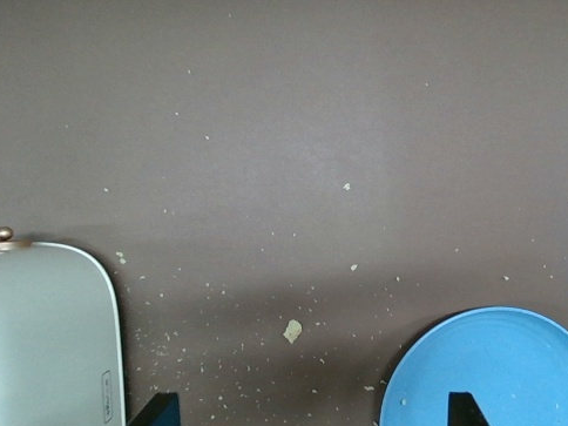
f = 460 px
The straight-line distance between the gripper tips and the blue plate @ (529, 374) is 304 millimeters.
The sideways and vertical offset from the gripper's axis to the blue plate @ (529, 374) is 175 millimeters right and 87 millimeters down.
